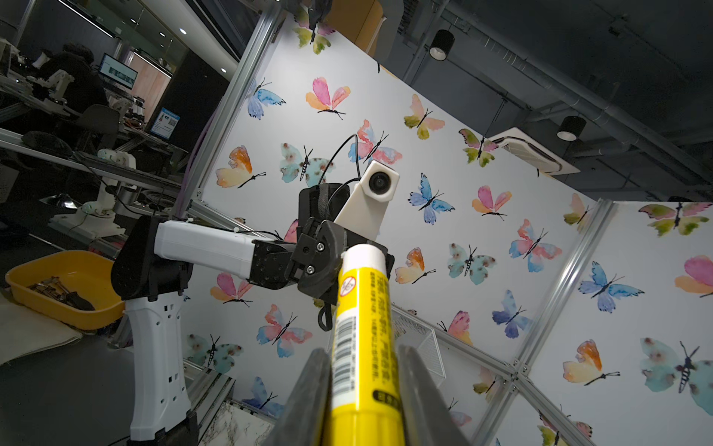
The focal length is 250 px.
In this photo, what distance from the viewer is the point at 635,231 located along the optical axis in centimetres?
64.1

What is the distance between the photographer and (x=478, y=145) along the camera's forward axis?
2.421ft

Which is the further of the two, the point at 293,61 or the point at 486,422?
the point at 486,422

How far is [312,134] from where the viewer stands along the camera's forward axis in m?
0.68

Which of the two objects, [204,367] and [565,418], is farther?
[204,367]

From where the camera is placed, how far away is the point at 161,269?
379 millimetres

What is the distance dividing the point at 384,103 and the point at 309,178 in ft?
0.95

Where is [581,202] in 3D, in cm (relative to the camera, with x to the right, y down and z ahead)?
(67.3, -5.8, 74.5)

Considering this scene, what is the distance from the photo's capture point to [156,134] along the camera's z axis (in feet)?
2.17

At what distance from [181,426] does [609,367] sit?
34.72 inches

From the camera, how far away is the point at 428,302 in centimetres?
75.3

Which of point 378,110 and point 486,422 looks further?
point 486,422

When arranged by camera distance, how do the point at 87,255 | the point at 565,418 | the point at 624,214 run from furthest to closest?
the point at 87,255 > the point at 624,214 > the point at 565,418

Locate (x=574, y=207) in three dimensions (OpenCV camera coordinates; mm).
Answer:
(652, -44, 746)

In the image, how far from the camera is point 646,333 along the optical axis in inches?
21.24

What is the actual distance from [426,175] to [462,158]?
0.390 feet

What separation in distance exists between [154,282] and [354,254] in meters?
0.41

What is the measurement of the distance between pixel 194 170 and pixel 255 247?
42.1cm

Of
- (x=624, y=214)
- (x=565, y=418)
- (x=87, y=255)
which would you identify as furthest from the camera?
(x=87, y=255)

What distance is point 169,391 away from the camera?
39.8 centimetres

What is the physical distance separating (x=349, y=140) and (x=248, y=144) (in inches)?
10.52

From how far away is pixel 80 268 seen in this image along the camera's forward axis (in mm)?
728

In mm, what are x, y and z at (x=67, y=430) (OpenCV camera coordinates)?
(-516, 344, 452)
